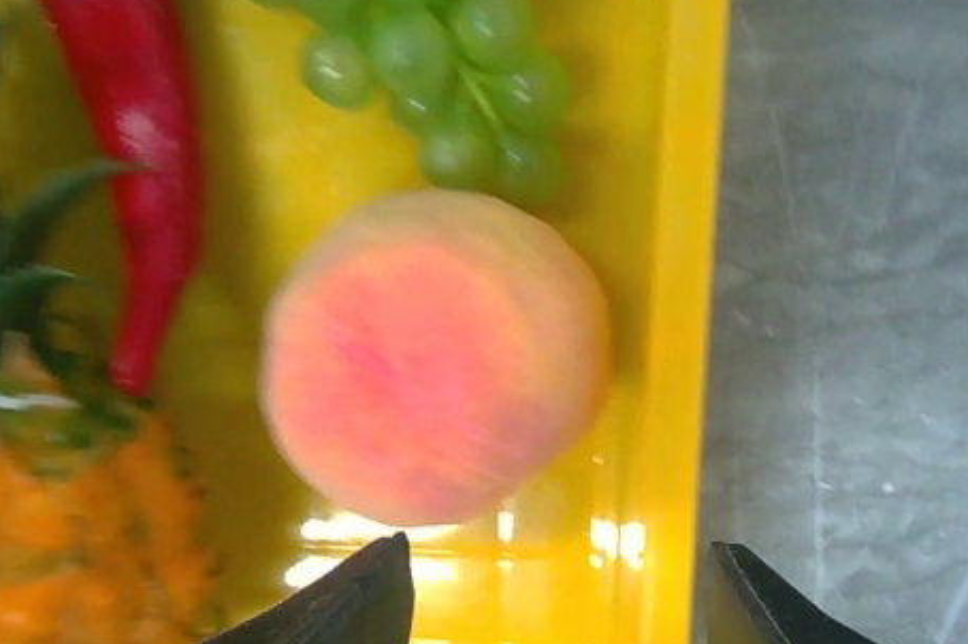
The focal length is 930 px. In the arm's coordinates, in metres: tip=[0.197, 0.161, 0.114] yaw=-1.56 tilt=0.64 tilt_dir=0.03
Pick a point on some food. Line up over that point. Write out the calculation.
Food: at (436, 320)
Spot straight below the gripper: (582, 421)
Error right in the picture ≈ -0.026 m
Error up in the picture ≈ 0.034 m
Picture right, in the arm's axes = (cos(yaw), sin(yaw)) = (cos(-1.56), sin(-1.56)) = (0.011, -1.000)
Picture up, in the arm's axes = (-sin(yaw), cos(yaw)) = (1.000, 0.011)
Move = error right × picture right + error up × picture up = -0.026 × (0.011, -1.000) + 0.034 × (1.000, 0.011) = (0.034, 0.026) m
Target = tip + move = (0.197, 0.161) + (0.034, 0.026) = (0.231, 0.187) m
Distance to move = √(0.034² + 0.026²) = 0.043 m
Already lined up (within 0.02 m)? 0.043 ≥ 0.02, so no
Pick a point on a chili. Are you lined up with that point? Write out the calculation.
Chili: at (116, 20)
Spot straight below the gripper: (582, 421)
Error right in the picture ≈ -0.105 m
Error up in the picture ≈ 0.098 m
Picture right, in the arm's axes = (cos(yaw), sin(yaw)) = (cos(-1.56), sin(-1.56)) = (0.011, -1.000)
Picture up, in the arm's axes = (-sin(yaw), cos(yaw)) = (1.000, 0.011)
Move = error right × picture right + error up × picture up = -0.105 × (0.011, -1.000) + 0.098 × (1.000, 0.011) = (0.097, 0.106) m
Target = tip + move = (0.197, 0.161) + (0.097, 0.106) = (0.294, 0.267) m
Distance to move = √(0.097² + 0.106²) = 0.144 m
Lined up (within 0.02 m)? 0.144 ≥ 0.02, so no
